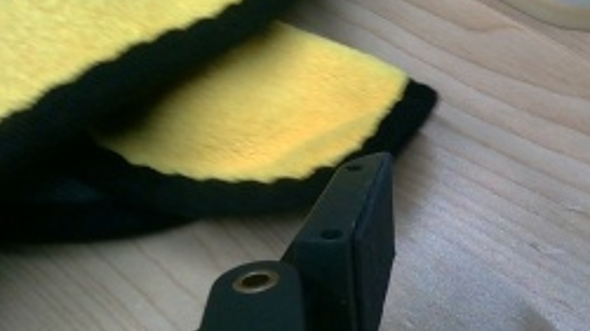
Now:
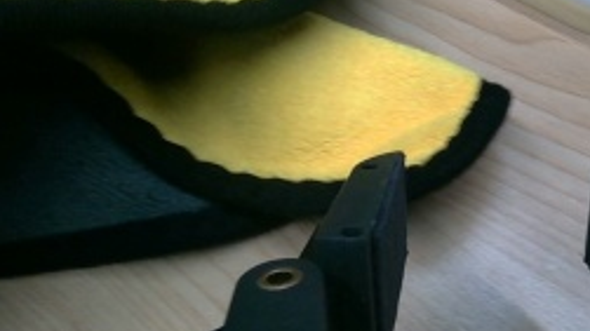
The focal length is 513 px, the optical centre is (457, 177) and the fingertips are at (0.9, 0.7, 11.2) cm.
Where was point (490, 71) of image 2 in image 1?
[444, 59]
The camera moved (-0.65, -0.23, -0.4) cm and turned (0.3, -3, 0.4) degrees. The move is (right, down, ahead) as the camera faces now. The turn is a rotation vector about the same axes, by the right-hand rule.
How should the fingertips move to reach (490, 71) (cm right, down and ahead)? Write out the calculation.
Match in image 1: (444, 59)
Lens distortion: small
With the camera's turn undone = (444, 59) rotated by (-0.3, 3, -0.4) degrees = (470, 62)
Shift in x = 470 - 490 = -20 px
Pixels from centre = 470 - 457 = 13 px
Depth = (focal length * move right - pixels from centre * move ahead) / shift = (513 * (-0.65) - 13 * (-0.4)) / (-20) = (-333.45 - (-5.2)) / (-20) = -328.25 / (-20) = 16.4 cm
Right of the camera = (x - centre x) * depth / focal length = (490 - 457) * 16.4 / 513 = 1.1 cm
Down from the camera = (y - centre y) * depth / focal length = (71 - 177) * 16.4 / 513 = -3.4 cm
From the fingertips = (right, down, depth) - fingertips = (1.1, -3.4, 16.4) - (0.9, 0.7, 11.2) = (0.2, -4.1, 5.2) cm
Would closing now pinch that exact spot? no
